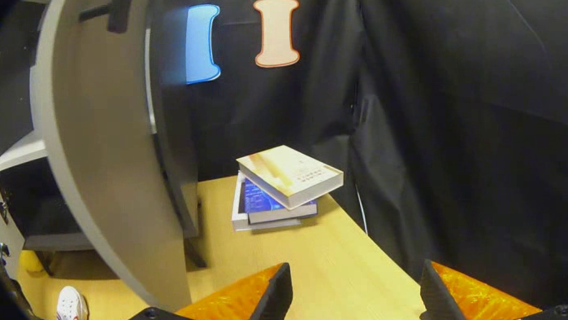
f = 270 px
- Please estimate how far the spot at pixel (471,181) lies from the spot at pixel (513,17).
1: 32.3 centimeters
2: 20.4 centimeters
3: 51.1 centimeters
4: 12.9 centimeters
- 3
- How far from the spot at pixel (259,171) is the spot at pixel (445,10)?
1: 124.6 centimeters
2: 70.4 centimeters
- 2
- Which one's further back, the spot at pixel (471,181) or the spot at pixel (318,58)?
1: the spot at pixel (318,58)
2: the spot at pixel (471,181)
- 1
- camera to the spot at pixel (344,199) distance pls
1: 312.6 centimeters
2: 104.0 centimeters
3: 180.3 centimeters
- 2
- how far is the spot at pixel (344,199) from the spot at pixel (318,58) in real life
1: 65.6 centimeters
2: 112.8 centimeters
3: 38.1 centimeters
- 1
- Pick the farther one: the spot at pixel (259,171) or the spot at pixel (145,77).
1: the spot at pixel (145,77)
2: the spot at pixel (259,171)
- 2
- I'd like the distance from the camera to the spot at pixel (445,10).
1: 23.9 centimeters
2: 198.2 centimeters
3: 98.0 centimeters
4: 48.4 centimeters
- 4
